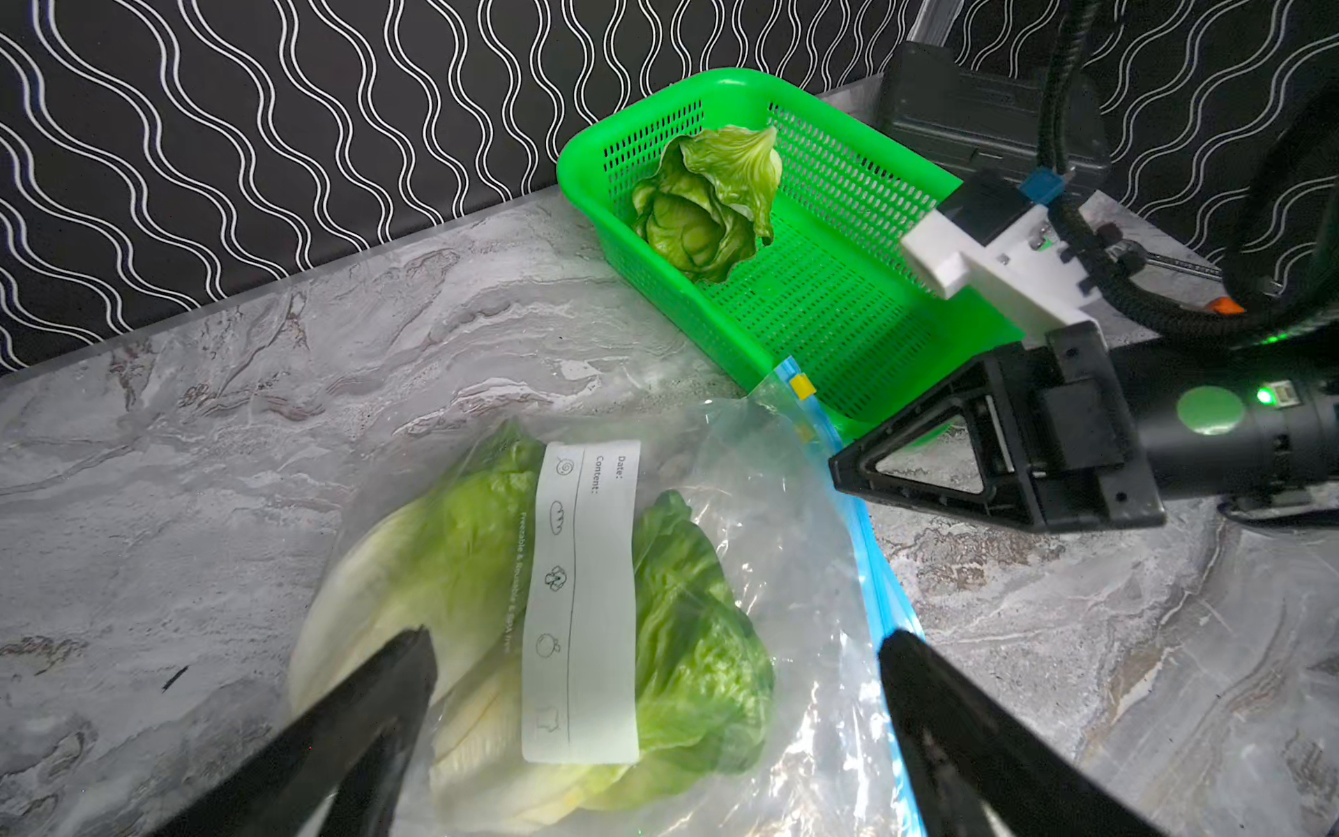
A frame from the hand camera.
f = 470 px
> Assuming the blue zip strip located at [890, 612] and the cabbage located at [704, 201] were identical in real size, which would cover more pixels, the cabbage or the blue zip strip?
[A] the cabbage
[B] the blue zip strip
[B] the blue zip strip
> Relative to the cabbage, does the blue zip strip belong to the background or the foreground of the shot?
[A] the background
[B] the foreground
[B] the foreground
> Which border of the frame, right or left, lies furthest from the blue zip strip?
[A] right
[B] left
[B] left
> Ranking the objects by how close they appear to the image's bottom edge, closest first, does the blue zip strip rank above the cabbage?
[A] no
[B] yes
[B] yes
